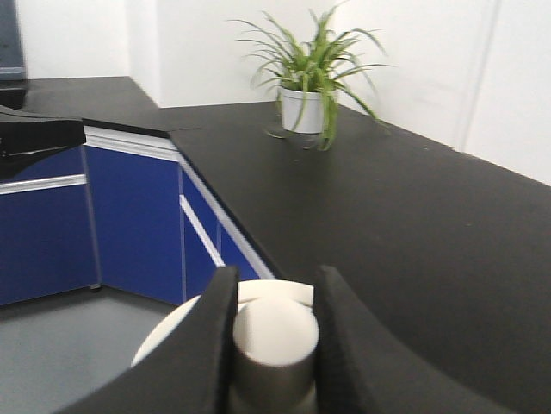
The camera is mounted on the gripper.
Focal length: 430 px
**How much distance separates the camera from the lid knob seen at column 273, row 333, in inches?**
4.0in.

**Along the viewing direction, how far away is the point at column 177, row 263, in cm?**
147.6cm.

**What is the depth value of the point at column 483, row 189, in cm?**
96.2cm.

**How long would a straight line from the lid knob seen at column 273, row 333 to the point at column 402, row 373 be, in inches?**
1.5in.

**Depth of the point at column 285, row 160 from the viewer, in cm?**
106.0cm.

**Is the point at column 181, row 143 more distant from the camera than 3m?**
No.

